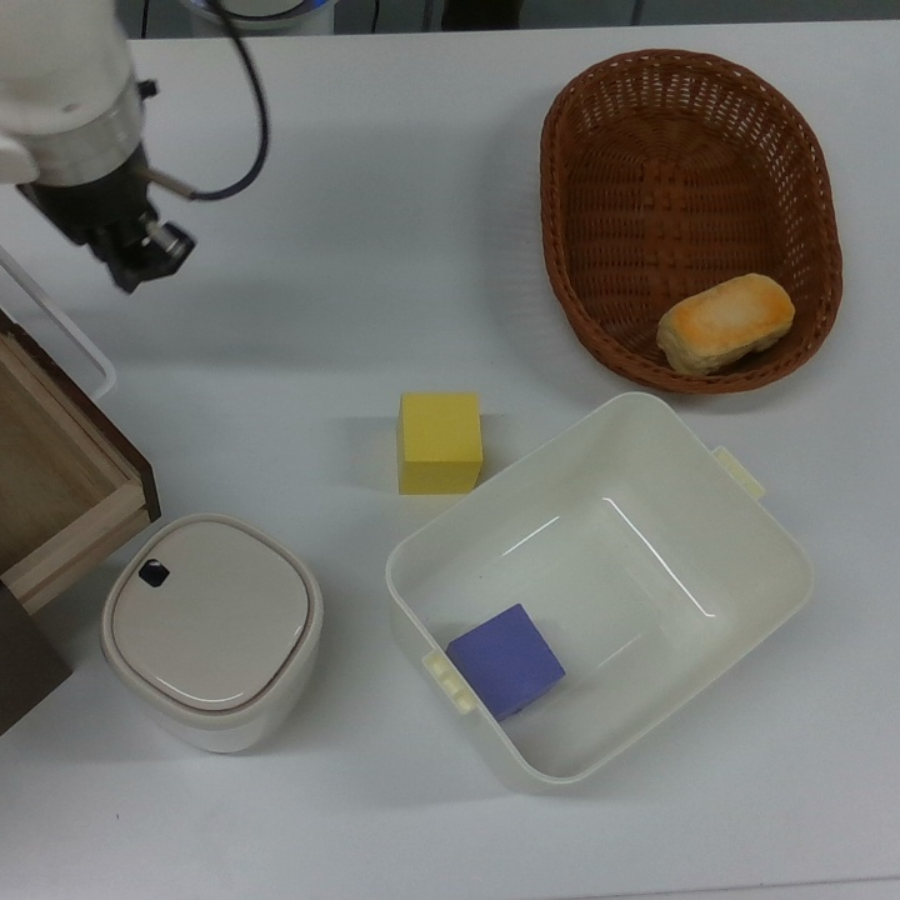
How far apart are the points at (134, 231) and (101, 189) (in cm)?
5.6
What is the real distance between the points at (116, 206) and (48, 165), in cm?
6.8
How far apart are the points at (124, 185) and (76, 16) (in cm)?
14.4
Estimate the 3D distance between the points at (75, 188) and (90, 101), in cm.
7.5
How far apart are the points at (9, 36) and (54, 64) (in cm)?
2.8
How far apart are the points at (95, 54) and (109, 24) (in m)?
0.016
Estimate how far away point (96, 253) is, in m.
0.757
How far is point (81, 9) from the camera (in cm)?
51.4
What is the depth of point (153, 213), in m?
0.692
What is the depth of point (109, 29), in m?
0.543
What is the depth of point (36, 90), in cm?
54.3
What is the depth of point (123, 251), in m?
0.737
